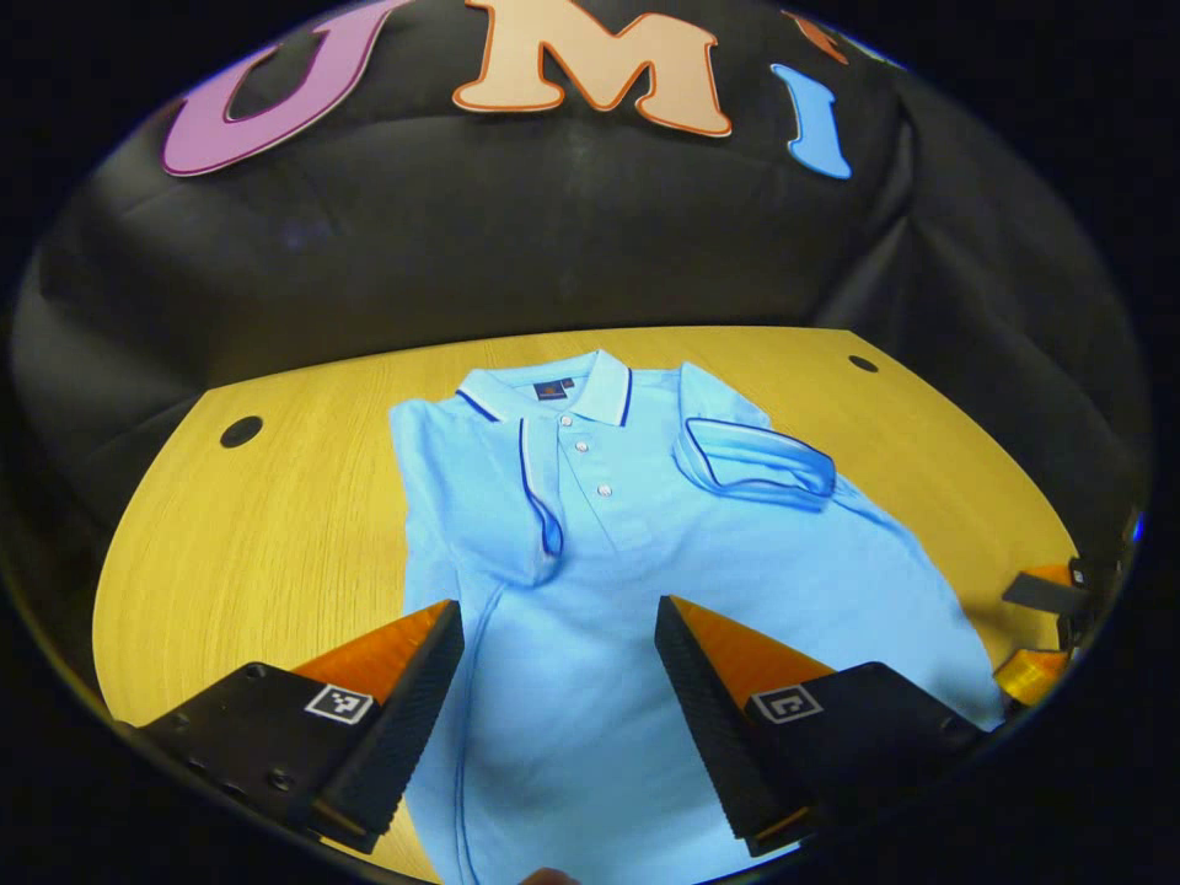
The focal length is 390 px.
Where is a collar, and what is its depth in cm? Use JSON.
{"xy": [489, 385], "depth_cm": 35.1}
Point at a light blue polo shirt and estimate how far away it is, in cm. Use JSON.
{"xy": [609, 487], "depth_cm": 25.7}
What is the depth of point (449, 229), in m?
0.341
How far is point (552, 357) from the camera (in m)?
0.428
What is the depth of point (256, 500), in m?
0.240
